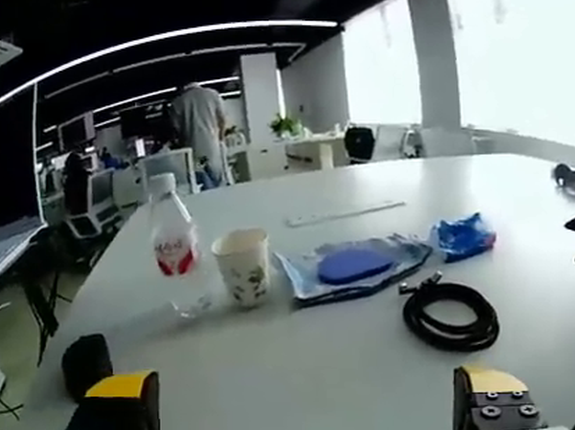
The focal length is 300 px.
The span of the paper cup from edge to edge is 5.6 centimeters.
